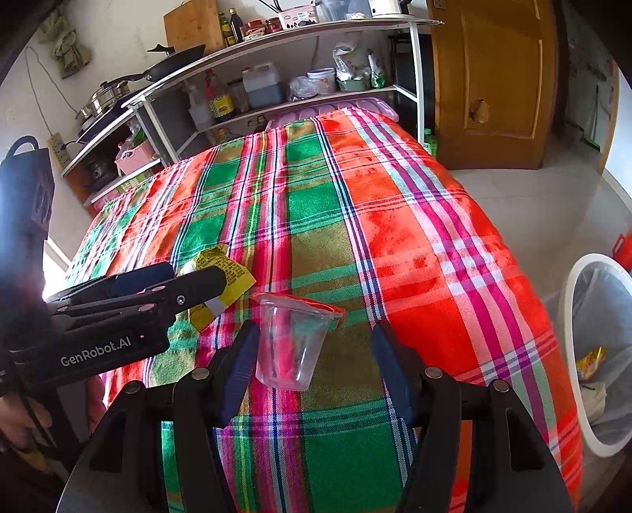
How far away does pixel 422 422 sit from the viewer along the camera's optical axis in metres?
0.060

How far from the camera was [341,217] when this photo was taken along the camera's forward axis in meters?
0.183

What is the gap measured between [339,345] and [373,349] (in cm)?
1.9

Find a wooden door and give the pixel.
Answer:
(498, 79)

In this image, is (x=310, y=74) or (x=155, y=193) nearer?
(x=155, y=193)

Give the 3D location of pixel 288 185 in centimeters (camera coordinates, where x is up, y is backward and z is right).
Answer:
(7.8, -22.8, -2.5)

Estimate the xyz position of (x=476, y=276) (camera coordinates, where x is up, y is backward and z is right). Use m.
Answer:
(-0.007, -0.127, 0.101)

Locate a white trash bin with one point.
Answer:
(569, 355)

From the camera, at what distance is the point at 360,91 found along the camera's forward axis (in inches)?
34.60

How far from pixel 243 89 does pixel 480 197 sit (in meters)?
1.192

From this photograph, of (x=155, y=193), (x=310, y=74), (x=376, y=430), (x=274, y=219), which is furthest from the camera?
(x=310, y=74)

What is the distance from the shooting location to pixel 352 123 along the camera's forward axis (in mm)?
292

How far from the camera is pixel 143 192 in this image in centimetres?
33.2

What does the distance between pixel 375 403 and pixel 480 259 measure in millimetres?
111

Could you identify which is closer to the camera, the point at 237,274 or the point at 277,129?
the point at 237,274

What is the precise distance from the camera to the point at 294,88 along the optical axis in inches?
35.00

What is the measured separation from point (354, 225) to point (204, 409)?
14.9 centimetres

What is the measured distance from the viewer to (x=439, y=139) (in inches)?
35.19

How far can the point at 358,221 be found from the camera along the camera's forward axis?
175 millimetres
